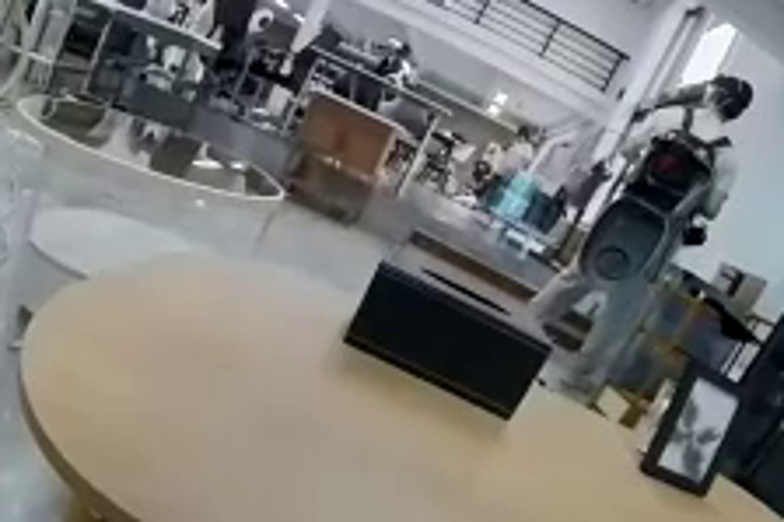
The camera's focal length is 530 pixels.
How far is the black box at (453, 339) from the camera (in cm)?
56.8
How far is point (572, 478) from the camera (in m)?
0.523
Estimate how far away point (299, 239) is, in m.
2.723
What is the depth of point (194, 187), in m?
0.893
